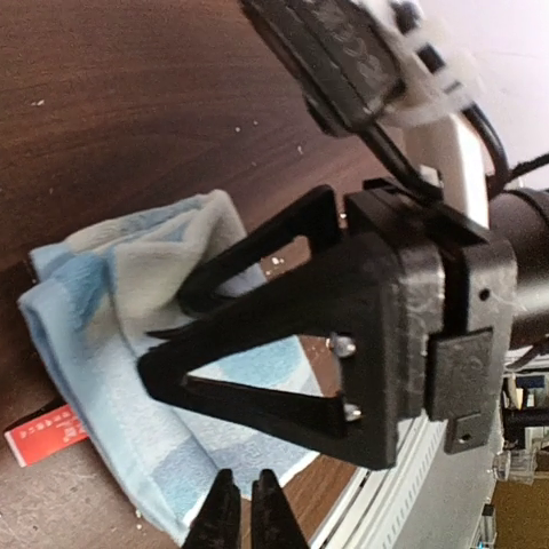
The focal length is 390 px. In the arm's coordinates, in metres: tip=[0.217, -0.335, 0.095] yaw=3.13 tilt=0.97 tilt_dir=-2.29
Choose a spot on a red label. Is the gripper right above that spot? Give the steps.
Red label: pixel (56, 429)
Spot straight below the gripper: (127, 446)
Gap right in the picture ≈ -0.026 m
Gap up in the picture ≈ 0.005 m
Picture right, in the arm's axes = (cos(yaw), sin(yaw)) = (cos(3.13), sin(3.13)) = (-1.000, 0.012)
Picture up, in the arm's axes = (-sin(yaw), cos(yaw)) = (-0.012, -1.000)
Move = gap right × picture right + gap up × picture up = -0.026 × (-1.000, 0.012) + 0.005 × (-0.012, -1.000) = (0.026, -0.005) m
Goal = tip + move = (0.217, -0.335) + (0.026, -0.005) = (0.243, -0.340) m
Length of the move = √(0.026² + (-0.005)²) = 0.026 m
Lined up (within 0.02 m)? 0.026 ≥ 0.02, so no
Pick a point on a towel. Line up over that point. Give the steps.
Towel: pixel (110, 280)
Spot straight below the gripper: (127, 446)
Gap right in the picture ≈ -0.015 m
Gap up in the picture ≈ 0.065 m
Picture right, in the arm's axes = (cos(yaw), sin(yaw)) = (cos(3.13), sin(3.13)) = (-1.000, 0.012)
Picture up, in the arm's axes = (-sin(yaw), cos(yaw)) = (-0.012, -1.000)
Move = gap right × picture right + gap up × picture up = -0.015 × (-1.000, 0.012) + 0.065 × (-0.012, -1.000) = (0.014, -0.065) m
Goal = tip + move = (0.217, -0.335) + (0.014, -0.065) = (0.231, -0.400) m
Length of the move = √(0.014² + (-0.065)²) = 0.066 m
Lined up already (within 0.02 m)? 0.066 ≥ 0.02, so no
